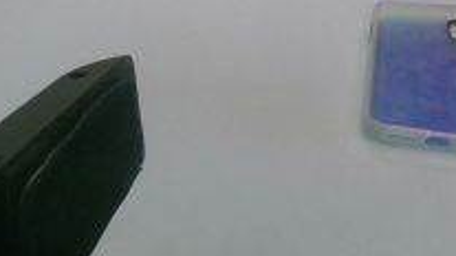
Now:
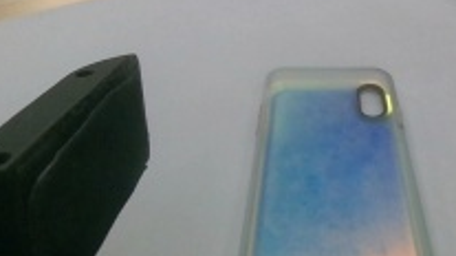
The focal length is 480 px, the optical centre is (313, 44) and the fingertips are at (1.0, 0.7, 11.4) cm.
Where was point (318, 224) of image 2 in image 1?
[418, 96]
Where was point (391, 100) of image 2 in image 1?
out of view
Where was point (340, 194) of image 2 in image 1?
[435, 82]
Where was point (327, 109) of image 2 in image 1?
[423, 32]
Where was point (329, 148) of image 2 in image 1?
[425, 56]
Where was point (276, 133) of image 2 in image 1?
[383, 43]
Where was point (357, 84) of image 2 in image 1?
[448, 19]
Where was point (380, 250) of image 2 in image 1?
out of view
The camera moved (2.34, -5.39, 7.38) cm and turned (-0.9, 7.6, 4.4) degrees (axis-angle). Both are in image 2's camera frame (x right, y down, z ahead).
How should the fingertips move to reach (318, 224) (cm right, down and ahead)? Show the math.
Same point in image 1: (418, 96)
Lens distortion: small
Without the rotation = (418, 96) rotated by (0.9, -7.6, -4.4) degrees = (356, 82)
Disparity in y = 82 - 224 = -142 px
Pixels from centre = 82 - 44 = 38 px
Depth = (focal length * move down - pixels from centre * move ahead) / disparity = (480 * (-5.39) - 38 * 7.38) / (-142) = (-2587.2 - 280.44) / (-142) = -2867.64 / (-142) = 20.2 cm
Right of the camera = (x - centre x) * depth / focal length = (318 - 313) * 20.2 / 480 = 0.2 cm
Down from the camera = (y - centre y) * depth / focal length = (224 - 44) * 20.2 / 480 = 7.6 cm
From the fingertips = (right, down, depth) - fingertips = (0.2, 7.6, 20.2) - (1.0, 0.7, 11.4) = (-0.8, 6.9, 8.8) cm
Between the fingers? no
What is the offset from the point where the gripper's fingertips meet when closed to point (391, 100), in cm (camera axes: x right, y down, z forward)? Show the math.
Same point in image 1: out of view, so can't triangulate
Estimated depth ~ 27.6 cm
Right of the camera = (x - centre x) * depth / focal length = (391 - 313) * 27.6 / 480 = 4.5 cm
Down from the camera = (y - centre y) * depth / focal length = (100 - 44) * 27.6 / 480 = 3.2 cm
From the fingertips = (right, down, depth) - fingertips = (4.5, 3.2, 27.6) - (1.0, 0.7, 11.4) = (3.5, 2.5, 16.2) cm
Between the fingers? no
